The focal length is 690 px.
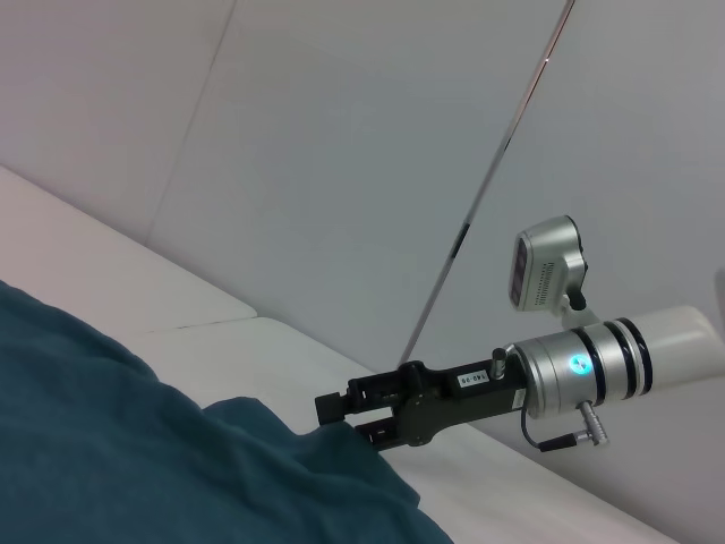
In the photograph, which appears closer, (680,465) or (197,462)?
(197,462)

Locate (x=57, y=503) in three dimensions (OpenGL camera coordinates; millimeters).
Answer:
(-148, -113, -347)

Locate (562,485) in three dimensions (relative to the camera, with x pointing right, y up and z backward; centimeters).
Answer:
(21.1, -21.2, -70.8)

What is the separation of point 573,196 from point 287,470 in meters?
0.47

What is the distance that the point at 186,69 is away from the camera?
89.9 cm

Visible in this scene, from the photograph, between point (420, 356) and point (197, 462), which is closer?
point (197, 462)

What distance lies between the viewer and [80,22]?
94.8 centimetres

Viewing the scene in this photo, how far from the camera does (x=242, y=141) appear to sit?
0.88 meters

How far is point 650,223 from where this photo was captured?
2.353 feet

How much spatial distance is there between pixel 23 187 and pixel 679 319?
2.678 feet

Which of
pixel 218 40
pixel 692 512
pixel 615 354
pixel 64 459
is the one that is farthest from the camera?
pixel 218 40

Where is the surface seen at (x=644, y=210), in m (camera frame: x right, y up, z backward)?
(0.299, 0.069, -0.719)

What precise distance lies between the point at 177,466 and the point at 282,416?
0.606ft

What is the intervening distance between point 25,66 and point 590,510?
0.92 metres

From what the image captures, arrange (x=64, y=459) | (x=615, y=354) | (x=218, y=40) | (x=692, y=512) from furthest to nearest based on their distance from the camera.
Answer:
(x=218, y=40), (x=692, y=512), (x=615, y=354), (x=64, y=459)

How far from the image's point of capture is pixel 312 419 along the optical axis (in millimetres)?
598

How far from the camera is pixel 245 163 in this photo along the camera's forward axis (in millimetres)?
875

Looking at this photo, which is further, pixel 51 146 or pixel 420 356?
pixel 51 146

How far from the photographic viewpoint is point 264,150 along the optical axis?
0.86 metres

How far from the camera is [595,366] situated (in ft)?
1.63

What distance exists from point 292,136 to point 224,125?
0.10 meters

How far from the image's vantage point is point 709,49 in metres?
0.69

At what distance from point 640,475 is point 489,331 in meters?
0.21
